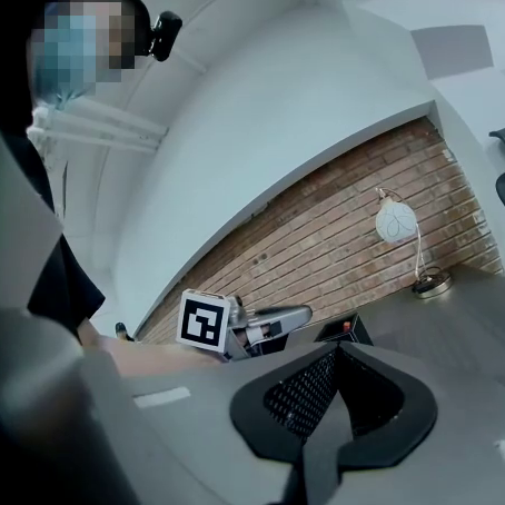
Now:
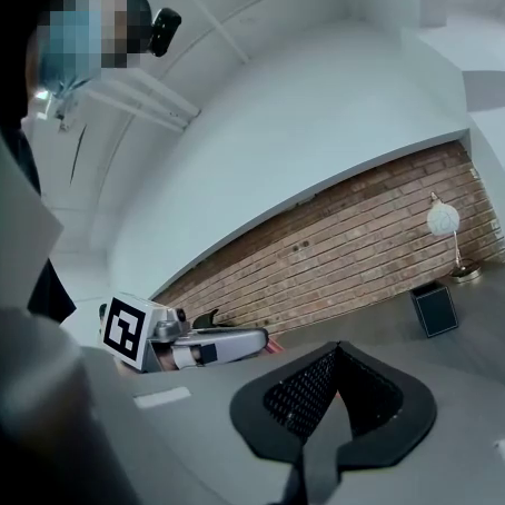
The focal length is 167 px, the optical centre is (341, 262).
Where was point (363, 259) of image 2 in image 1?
[319, 270]
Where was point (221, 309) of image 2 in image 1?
hidden
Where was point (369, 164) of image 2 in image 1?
[313, 163]
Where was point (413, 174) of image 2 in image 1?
[369, 166]
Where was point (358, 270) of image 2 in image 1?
[316, 282]
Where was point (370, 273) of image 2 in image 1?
[328, 284]
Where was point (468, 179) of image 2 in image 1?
[441, 164]
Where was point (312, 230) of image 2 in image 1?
[268, 242]
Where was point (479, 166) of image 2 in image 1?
[454, 145]
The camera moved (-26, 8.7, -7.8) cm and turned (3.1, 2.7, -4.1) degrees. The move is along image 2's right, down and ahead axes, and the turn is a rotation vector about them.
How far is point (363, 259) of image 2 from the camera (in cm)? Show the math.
Same point in image 1: (319, 270)
Lens distortion: small
Without the rotation = (319, 270) rotated by (-3.1, -2.7, 4.1) degrees = (310, 277)
Parallax in x = 310 - 363 = -53 px
Pixels from centre = 310 - 341 = -31 px
Depth = (focal length * move right - pixels from centre * move ahead) / parallax = (167 * (-26) - (-31) * (-7.8)) / (-53) = (-4342 - 241.8) / (-53) = -4583.8 / (-53) = 86.5 cm
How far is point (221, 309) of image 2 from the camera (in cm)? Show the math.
Same point in image 1: hidden, so can't triangulate
Depth ~ 107.8 cm
